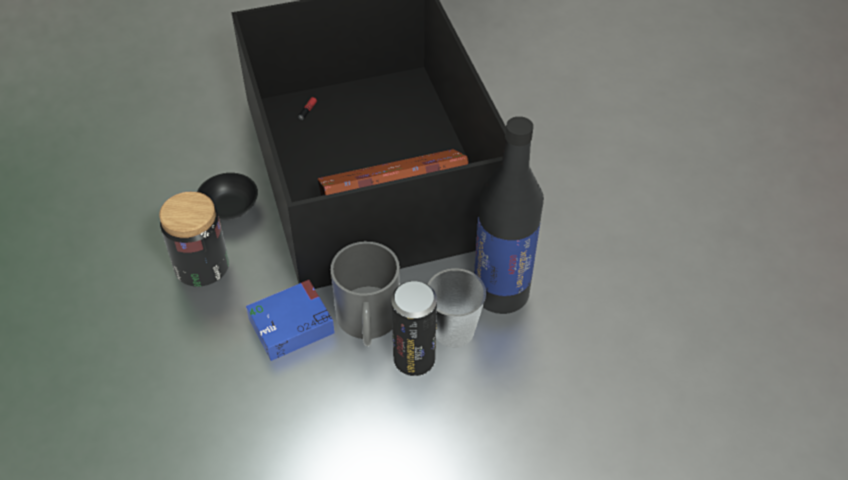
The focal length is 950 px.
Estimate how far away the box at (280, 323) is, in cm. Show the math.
Actual span ~ 9.1 cm
Edge pixels: (257, 333), (323, 305)
Span in pixels = sqrt((323 - 257)**2 + (333 - 305)**2) = 72 px
Depth = focal length * actual span / span in pixels = 950 * 9.1 / 72 = 120.1 cm
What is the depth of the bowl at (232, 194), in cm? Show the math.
Actual span ~ 7.2 cm
Edge pixels: (217, 175), (246, 212)
Span in pixels = sqrt((246 - 217)**2 + (212 - 175)**2) = 47 px
Depth = focal length * actual span / span in pixels = 950 * 7.2 / 47 = 145.5 cm
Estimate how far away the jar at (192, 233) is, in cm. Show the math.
Actual span ~ 12.8 cm
Edge pixels: (182, 193), (205, 285)
Span in pixels = sqrt((205 - 182)**2 + (285 - 193)**2) = 95 px
Depth = focal length * actual span / span in pixels = 950 * 12.8 / 95 = 128.0 cm
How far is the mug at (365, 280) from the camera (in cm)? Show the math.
Actual span ~ 13.5 cm
Edge pixels: (365, 242), (365, 345)
Span in pixels = 345 - 242 = 103 px
Depth = focal length * actual span / span in pixels = 950 * 13.5 / 103 = 124.5 cm
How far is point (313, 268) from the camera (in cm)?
123.5
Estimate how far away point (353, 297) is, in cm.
115.2
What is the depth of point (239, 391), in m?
1.167
